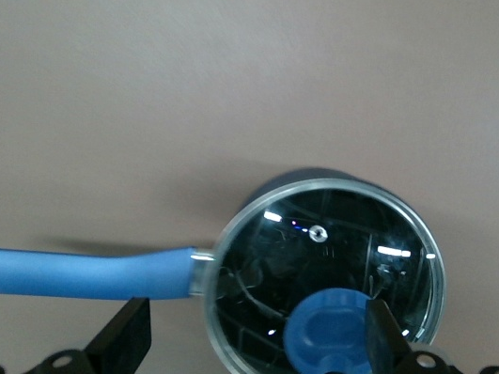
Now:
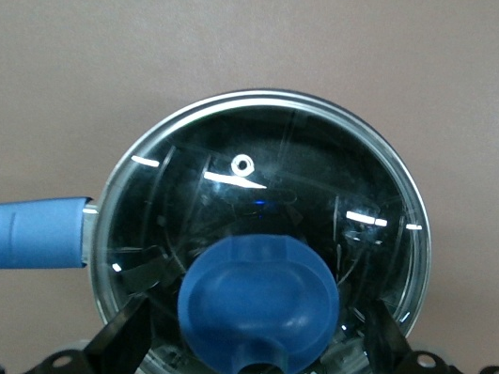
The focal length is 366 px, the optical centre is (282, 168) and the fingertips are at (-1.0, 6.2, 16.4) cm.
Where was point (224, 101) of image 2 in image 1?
[296, 185]
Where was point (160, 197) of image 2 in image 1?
[251, 250]
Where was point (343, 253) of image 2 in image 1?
[375, 282]
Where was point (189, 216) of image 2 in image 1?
[276, 265]
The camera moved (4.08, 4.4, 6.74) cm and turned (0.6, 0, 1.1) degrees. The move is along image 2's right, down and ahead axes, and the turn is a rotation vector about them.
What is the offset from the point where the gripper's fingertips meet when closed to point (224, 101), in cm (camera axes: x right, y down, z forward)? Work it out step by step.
Match in image 1: (296, 185)
Lens distortion: small
With the camera's turn undone = (296, 185) rotated by (-0.6, 0, -1.1) degrees = (296, 189)
Parallax in y = 189 - 101 = 88 px
Pixels from centre = 189 - 168 = 21 px
Depth = (focal length * move down - pixels from centre * move ahead) / parallax = (366 * 4.4 - 21 * 6.74) / 88 = (1610.4 - 141.54) / 88 = 1468.86 / 88 = 16.7 cm
Right of the camera = (x - centre x) * depth / focal length = (224 - 282) * 16.7 / 366 = -2.6 cm
Down from the camera = (y - centre y) * depth / focal length = (101 - 168) * 16.7 / 366 = -3.1 cm
Offset = (right, down, depth) - fingertips = (-2.6, -3.1, 16.7) - (-1.0, 6.2, 16.4) = (-1.6, -9.3, 0.3) cm
Is that point where the fingertips would close? no
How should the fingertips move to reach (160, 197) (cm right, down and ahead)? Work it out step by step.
Match in image 1: (251, 250)
Lens distortion: small
With the camera's turn undone = (251, 250) rotated by (-0.6, 0, -1.1) degrees = (253, 255)
Parallax in x = 253 - 160 = 93 px
Pixels from centre = 253 - 282 = -29 px
Depth = (focal length * move right - pixels from centre * move ahead) / parallax = (366 * 4.08 - (-29) * 6.74) / 93 = (1493.28 - (-195.46)) / 93 = 1688.74 / 93 = 18.2 cm
Right of the camera = (x - centre x) * depth / focal length = (160 - 282) * 18.2 / 366 = -6.1 cm
Down from the camera = (y - centre y) * depth / focal length = (197 - 168) * 18.2 / 366 = 1.4 cm
Offset = (right, down, depth) - fingertips = (-6.1, 1.4, 18.2) - (-1.0, 6.2, 16.4) = (-5.1, -4.8, 1.8) cm
Is that point where the fingertips would close? no
